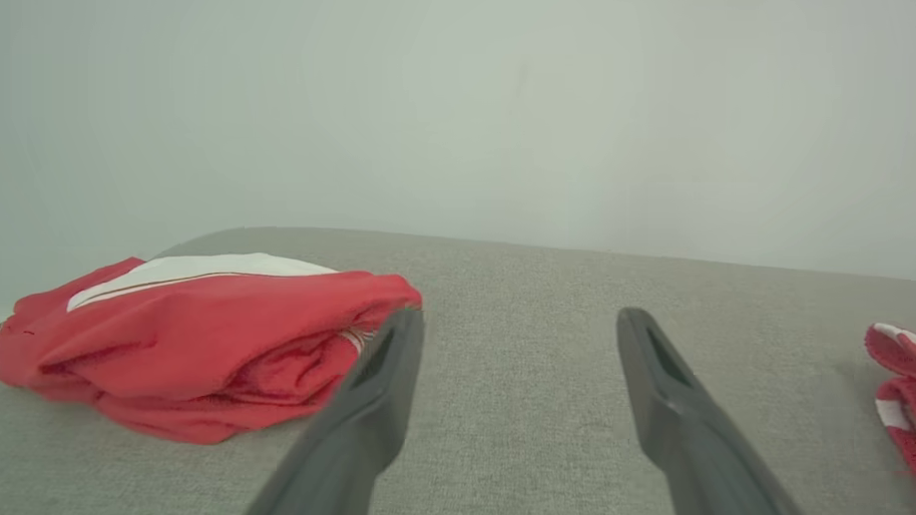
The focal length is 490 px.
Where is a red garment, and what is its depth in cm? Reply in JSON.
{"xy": [208, 358], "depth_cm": 21.8}
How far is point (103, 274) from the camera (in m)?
0.320
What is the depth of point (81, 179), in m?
0.613
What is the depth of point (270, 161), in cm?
59.7
